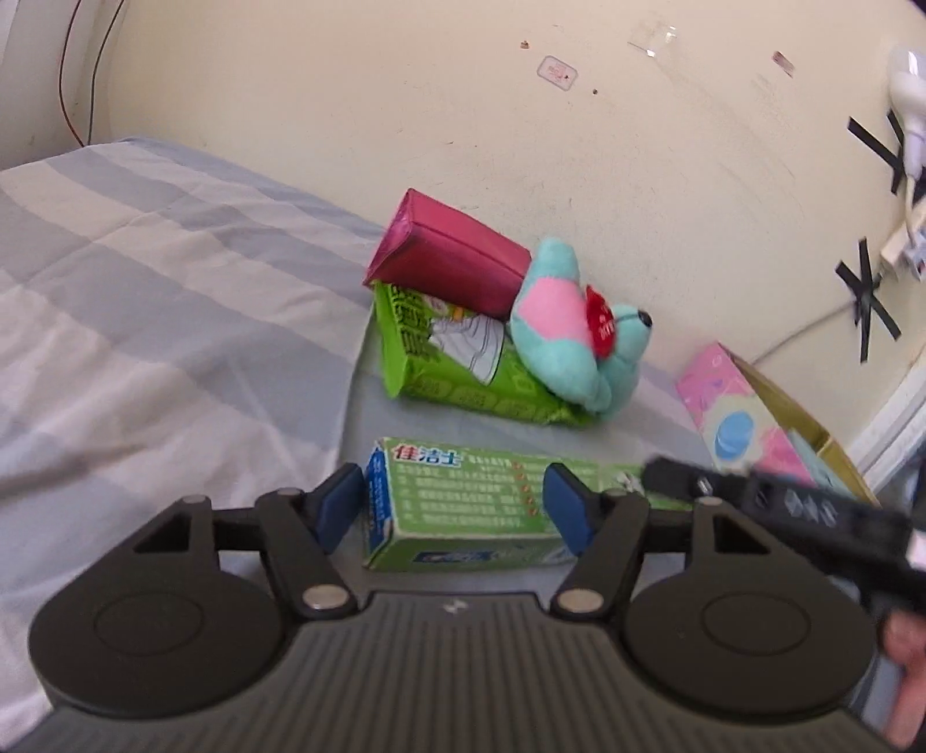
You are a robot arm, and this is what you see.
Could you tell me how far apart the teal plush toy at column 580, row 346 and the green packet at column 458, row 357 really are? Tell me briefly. Around 6.2 cm, point to point.
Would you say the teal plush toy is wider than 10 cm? Nope
